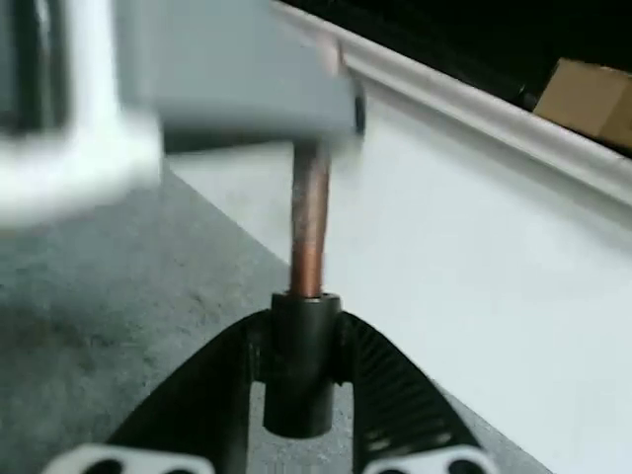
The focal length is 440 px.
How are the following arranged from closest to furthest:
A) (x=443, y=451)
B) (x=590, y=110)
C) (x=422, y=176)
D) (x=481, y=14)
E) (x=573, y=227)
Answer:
(x=443, y=451) < (x=590, y=110) < (x=573, y=227) < (x=422, y=176) < (x=481, y=14)

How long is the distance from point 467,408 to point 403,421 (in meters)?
0.40

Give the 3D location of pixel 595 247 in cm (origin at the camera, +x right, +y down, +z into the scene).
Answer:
(23.2, 0.8, 38.6)

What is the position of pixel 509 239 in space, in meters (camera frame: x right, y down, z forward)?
(0.171, 0.002, 0.420)

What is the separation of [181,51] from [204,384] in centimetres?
6.4

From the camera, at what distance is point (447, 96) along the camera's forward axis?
42.3 cm

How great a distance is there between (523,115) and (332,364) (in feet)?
1.12

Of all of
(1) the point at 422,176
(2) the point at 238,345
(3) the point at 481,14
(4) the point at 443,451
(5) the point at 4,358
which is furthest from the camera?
(3) the point at 481,14

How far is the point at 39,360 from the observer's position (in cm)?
24.4

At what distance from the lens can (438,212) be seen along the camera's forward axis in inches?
17.78

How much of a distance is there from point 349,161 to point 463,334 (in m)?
0.22

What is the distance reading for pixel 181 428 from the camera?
0.08 meters

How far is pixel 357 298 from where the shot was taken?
49.7 centimetres

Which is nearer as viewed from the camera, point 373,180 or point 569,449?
point 569,449

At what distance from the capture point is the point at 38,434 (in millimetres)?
207

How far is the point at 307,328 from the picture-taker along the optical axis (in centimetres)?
11.8

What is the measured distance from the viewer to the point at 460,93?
1.356 feet

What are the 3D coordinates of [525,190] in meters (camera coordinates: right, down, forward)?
(0.182, -0.044, 0.412)

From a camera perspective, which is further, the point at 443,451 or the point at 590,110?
the point at 590,110

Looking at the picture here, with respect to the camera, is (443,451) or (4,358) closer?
(443,451)

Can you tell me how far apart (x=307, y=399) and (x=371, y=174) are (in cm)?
39.0

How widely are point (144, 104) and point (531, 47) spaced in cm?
54.8

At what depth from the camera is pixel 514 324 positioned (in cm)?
41.9
